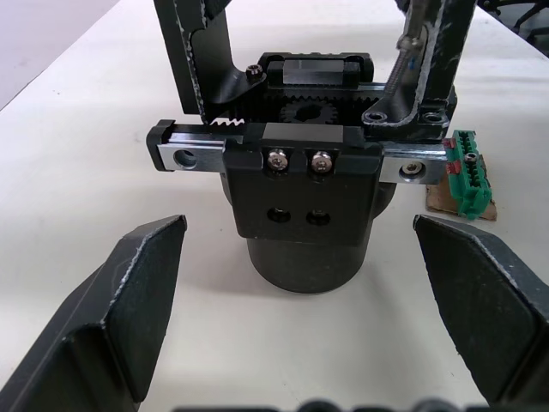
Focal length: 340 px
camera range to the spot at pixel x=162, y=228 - 8 centimeters
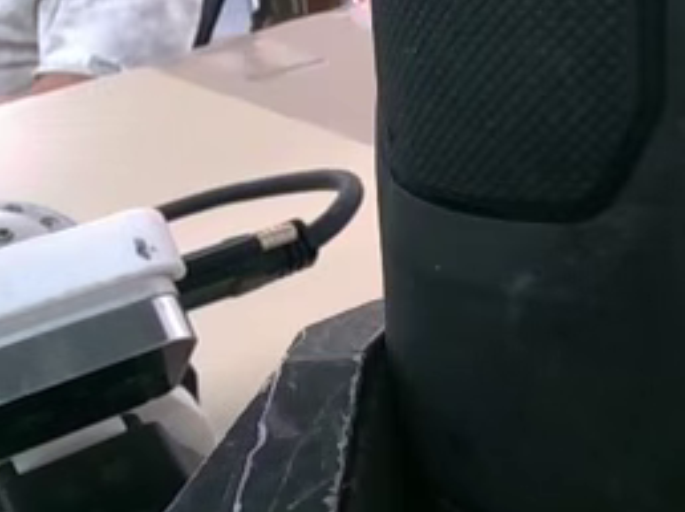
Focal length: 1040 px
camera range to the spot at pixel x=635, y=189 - 6 centimeters
